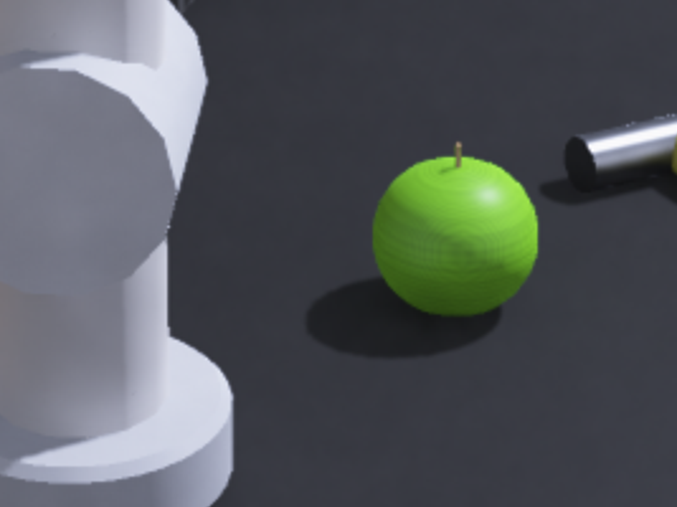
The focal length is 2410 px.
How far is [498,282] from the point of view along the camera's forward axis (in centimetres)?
98.3

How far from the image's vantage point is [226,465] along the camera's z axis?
0.883 metres

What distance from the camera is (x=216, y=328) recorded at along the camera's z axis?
99.9 cm

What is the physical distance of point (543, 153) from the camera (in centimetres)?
115.8

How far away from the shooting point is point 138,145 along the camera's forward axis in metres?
0.785

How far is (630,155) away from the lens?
1.112m
